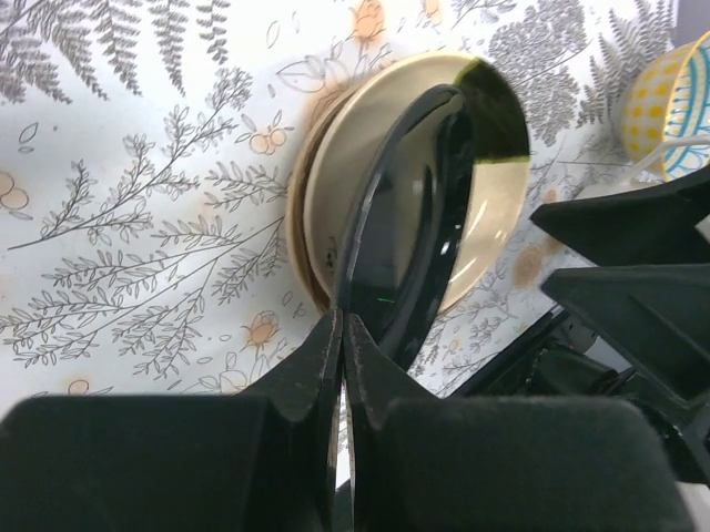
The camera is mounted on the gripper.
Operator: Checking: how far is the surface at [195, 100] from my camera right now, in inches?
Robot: Around 7.4 inches
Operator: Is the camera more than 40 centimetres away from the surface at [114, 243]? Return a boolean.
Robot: False
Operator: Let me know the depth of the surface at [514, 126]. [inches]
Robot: Around 9.7 inches
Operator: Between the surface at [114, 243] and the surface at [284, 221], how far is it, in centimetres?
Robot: Around 8.1 centimetres
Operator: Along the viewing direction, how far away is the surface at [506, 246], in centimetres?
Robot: Around 34.4 centimetres
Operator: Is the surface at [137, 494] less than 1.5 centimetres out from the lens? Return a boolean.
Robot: False
